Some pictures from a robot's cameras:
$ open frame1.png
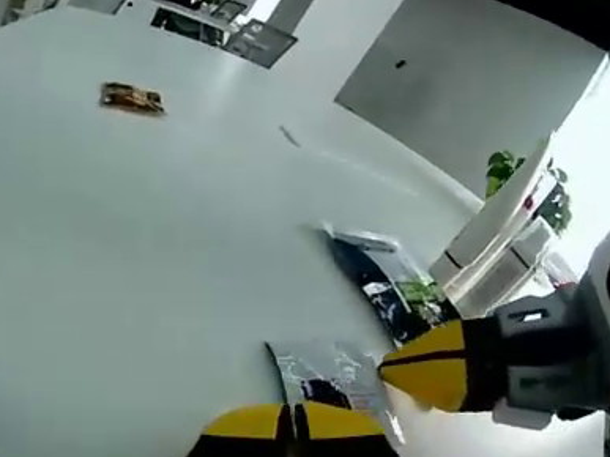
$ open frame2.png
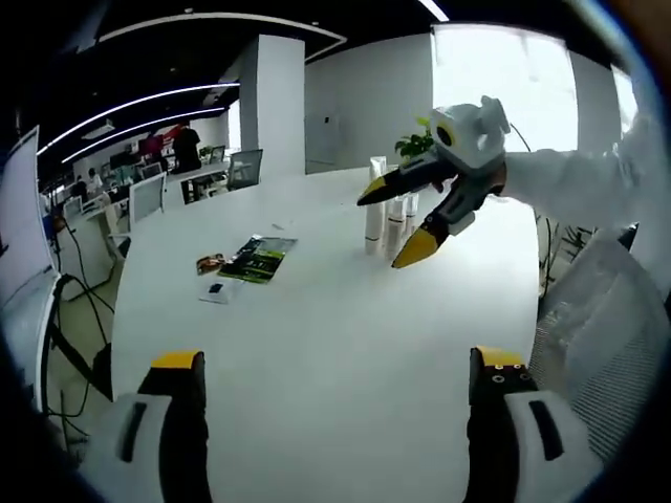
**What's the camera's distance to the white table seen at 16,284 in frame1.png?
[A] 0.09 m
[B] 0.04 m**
A

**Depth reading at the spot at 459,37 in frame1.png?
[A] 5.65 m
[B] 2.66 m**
B

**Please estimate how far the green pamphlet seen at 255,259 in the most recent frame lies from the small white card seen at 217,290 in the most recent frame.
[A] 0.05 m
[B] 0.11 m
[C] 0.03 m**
B

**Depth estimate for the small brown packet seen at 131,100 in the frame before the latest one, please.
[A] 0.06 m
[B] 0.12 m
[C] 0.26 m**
C

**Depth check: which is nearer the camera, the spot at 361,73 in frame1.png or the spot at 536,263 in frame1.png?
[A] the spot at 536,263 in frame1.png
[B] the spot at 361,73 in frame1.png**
A

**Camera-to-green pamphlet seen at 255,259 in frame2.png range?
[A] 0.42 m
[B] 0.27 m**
A

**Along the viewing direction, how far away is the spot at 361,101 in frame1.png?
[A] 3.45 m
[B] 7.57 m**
A

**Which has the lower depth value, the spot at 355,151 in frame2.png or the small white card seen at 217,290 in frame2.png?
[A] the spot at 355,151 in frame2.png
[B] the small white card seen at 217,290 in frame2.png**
B

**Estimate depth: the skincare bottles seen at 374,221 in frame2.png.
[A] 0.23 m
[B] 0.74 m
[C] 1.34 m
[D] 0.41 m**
D

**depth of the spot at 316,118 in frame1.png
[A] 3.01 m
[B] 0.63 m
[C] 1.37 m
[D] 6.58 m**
B

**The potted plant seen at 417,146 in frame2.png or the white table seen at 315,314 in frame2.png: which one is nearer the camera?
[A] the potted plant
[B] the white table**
B

